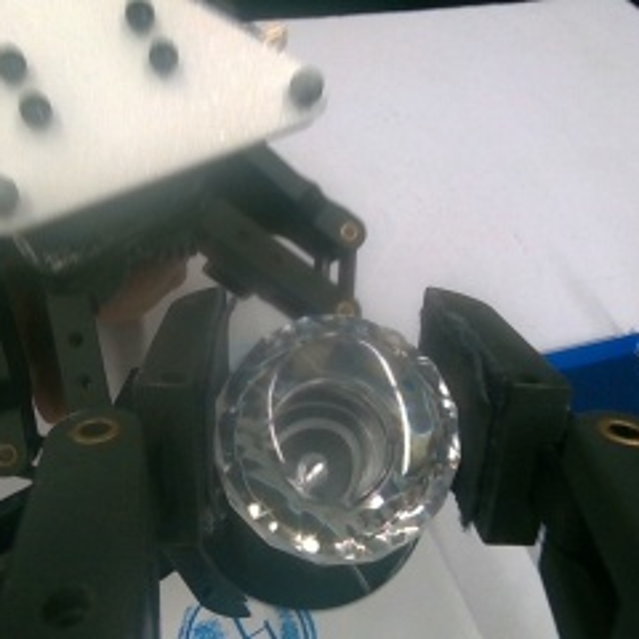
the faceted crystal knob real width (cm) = 3
